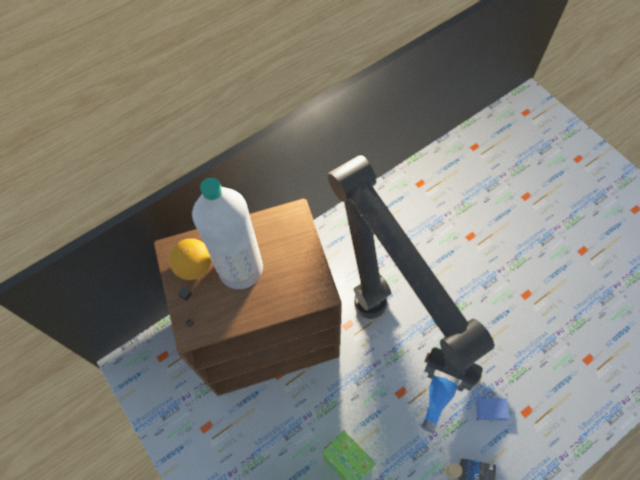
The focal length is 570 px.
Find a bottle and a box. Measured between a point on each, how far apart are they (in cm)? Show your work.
Bottle: at (227, 234), depth ≈ 90.7 cm
Box: at (492, 409), depth ≈ 137.2 cm
Difference in the image plane ≈ 69.8 cm
Depth difference = 137.2 − 90.7 = 46.5 cm
Straight-line distance = √(difference in the image plane² + depth difference²) = √(69.8² + 46.5²) = 83.9 cm
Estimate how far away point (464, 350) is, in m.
1.01
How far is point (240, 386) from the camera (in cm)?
143.3
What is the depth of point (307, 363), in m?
1.46
